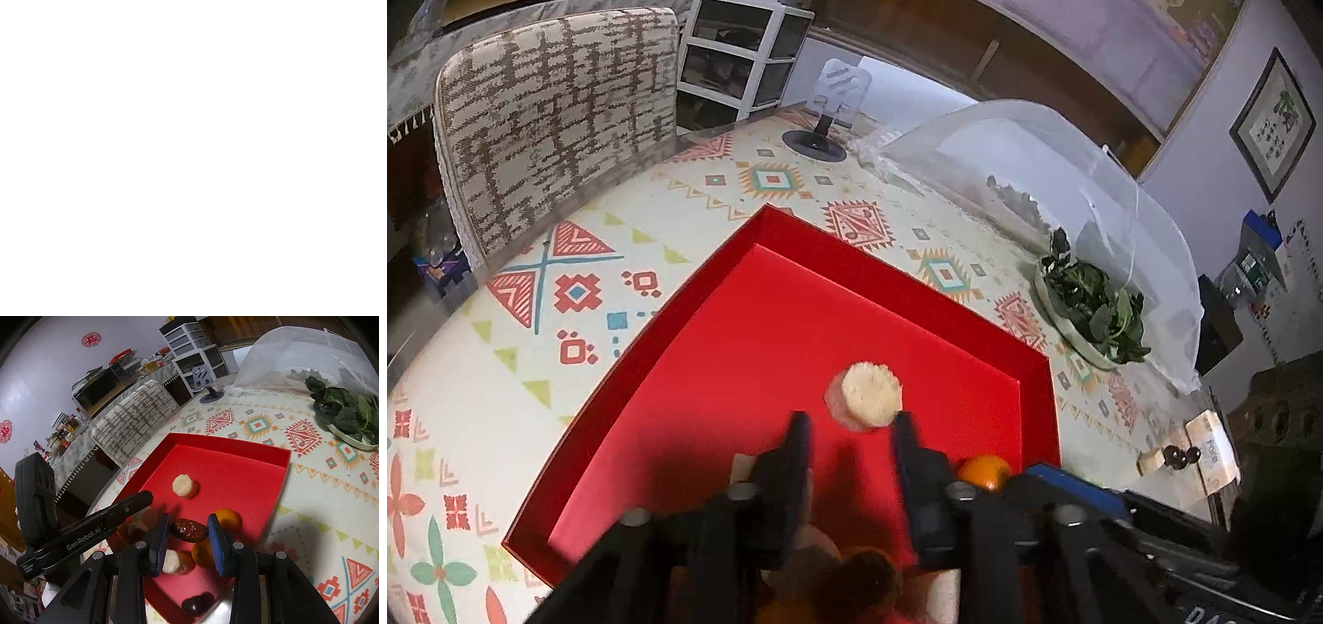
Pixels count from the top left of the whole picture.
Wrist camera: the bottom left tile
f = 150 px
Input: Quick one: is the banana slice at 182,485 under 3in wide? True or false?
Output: True
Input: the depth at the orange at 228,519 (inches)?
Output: Its depth is about 5.5in.
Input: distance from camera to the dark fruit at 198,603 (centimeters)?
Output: The camera is 10.2cm from the dark fruit at 198,603.
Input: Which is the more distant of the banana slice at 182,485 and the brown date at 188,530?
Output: The banana slice is deeper.
